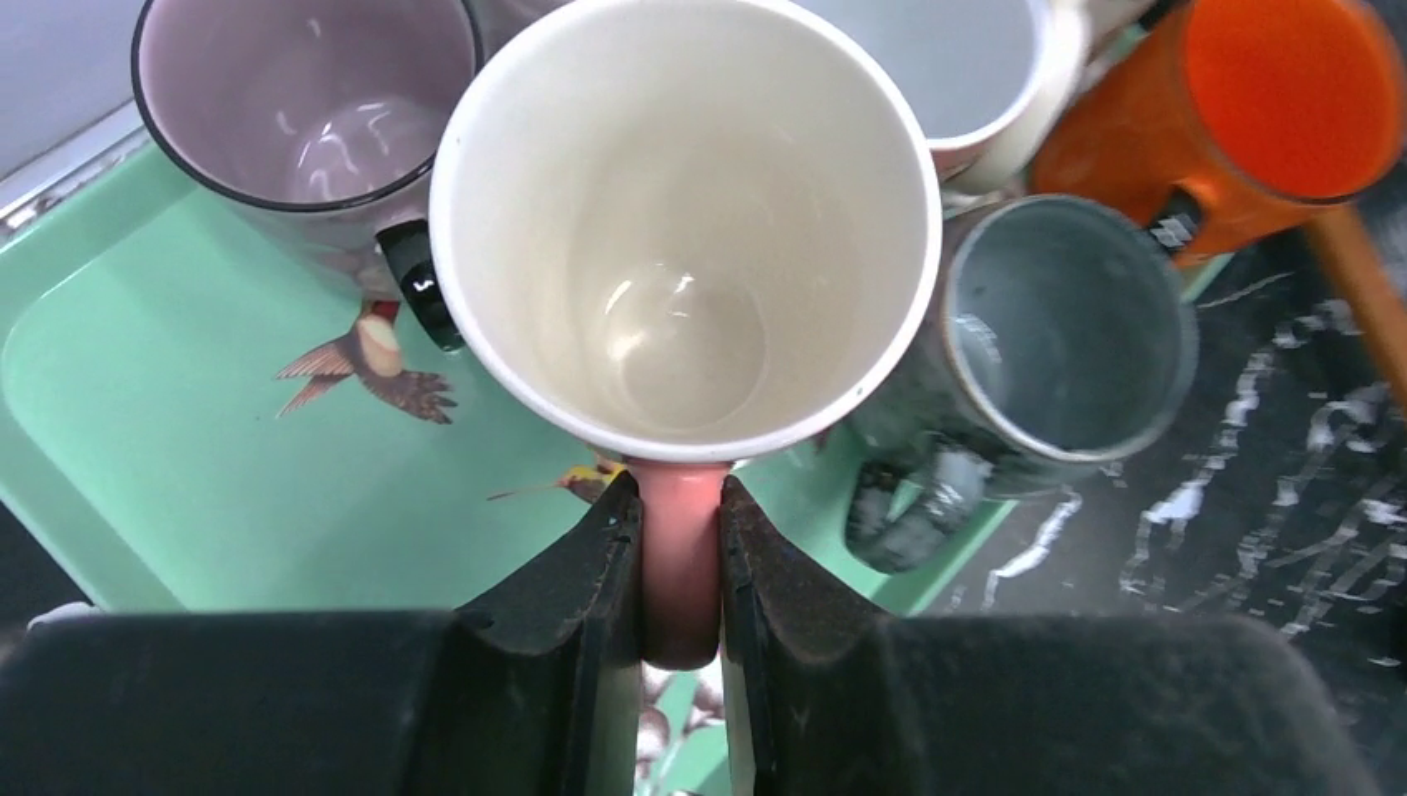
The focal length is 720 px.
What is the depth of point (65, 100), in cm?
27.1
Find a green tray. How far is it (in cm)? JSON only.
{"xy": [168, 431], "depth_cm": 24.5}
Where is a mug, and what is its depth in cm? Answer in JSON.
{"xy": [681, 249], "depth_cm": 15.9}
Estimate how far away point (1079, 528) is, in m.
0.29
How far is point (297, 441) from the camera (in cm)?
25.1
